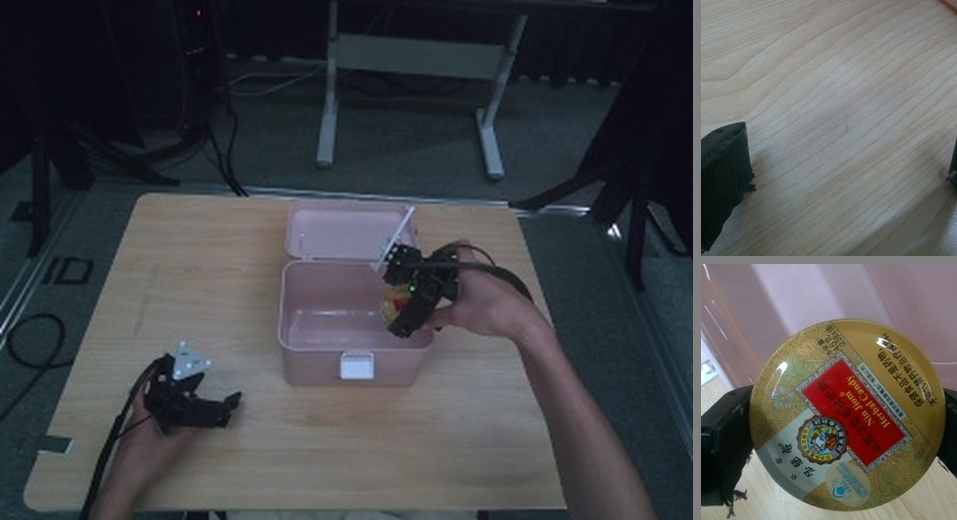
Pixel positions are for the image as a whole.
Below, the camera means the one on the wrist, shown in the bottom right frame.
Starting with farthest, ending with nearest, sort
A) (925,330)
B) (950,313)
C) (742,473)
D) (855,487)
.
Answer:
(742,473)
(925,330)
(950,313)
(855,487)

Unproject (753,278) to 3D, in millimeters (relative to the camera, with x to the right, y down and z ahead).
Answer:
(-74, -111, 233)

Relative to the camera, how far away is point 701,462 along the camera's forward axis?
6.6 cm

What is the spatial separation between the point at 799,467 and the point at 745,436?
0.022 m

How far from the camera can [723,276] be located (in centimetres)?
22.8

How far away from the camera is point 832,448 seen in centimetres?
8.3

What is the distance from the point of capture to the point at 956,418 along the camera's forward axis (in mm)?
82

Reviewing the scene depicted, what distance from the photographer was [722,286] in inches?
9.00

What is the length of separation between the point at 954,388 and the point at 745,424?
0.136 meters

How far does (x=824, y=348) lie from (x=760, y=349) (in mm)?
178

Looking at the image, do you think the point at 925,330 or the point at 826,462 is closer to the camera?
the point at 826,462

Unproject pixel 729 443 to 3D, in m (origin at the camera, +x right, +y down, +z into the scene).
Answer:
(-0.030, 0.016, 0.072)

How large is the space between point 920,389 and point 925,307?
13.5 centimetres

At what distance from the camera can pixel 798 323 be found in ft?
0.801

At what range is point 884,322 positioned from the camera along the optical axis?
25.6 centimetres

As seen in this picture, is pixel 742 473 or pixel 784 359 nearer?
pixel 784 359

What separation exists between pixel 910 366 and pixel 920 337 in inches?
5.79

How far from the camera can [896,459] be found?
3.35 inches

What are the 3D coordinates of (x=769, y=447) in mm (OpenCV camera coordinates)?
(-21, 20, 85)

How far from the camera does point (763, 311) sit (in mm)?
238

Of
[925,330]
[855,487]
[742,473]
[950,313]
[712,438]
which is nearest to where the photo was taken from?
[712,438]

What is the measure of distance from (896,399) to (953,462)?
0.030 metres
